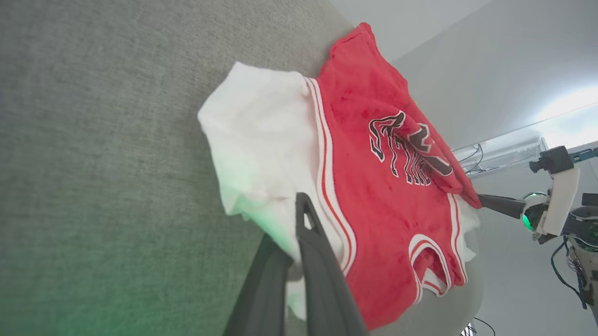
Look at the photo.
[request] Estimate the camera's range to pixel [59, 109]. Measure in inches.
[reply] 3.3 in
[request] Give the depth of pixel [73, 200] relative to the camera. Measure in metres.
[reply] 0.082 m
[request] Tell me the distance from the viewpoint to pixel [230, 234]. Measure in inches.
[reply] 4.6 in
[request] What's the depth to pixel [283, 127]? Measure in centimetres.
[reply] 14.9 cm
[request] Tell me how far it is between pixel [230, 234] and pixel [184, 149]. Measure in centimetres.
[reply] 4.9 cm
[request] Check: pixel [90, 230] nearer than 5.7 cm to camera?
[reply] no
